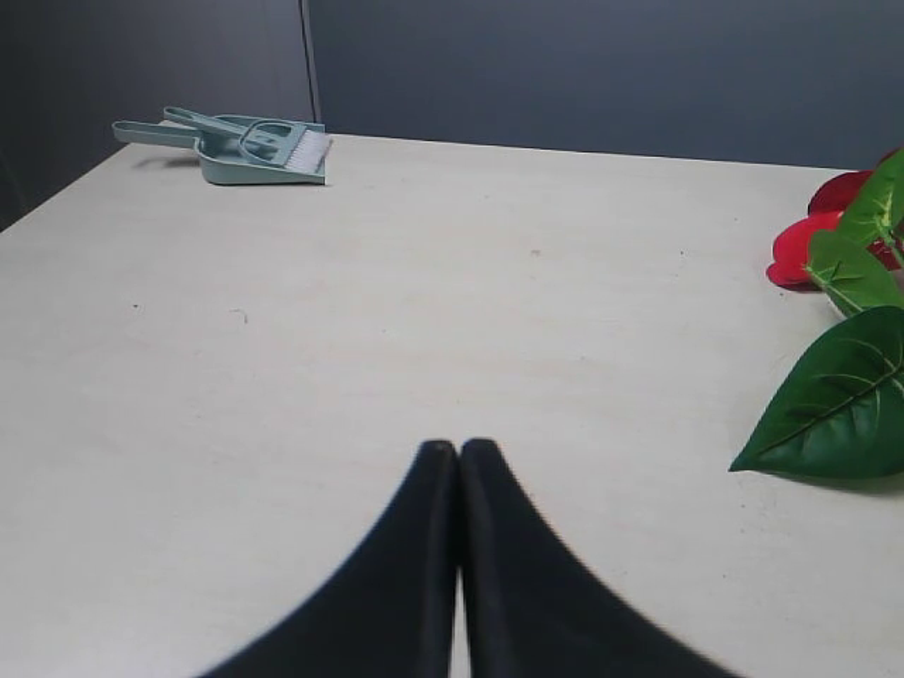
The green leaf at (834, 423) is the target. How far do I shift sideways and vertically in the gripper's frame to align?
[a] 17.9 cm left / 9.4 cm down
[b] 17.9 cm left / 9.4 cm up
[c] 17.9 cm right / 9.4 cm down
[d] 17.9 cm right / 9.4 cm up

[c] 17.9 cm right / 9.4 cm down

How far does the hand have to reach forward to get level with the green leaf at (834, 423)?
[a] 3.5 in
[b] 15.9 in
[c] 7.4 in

[c] 7.4 in

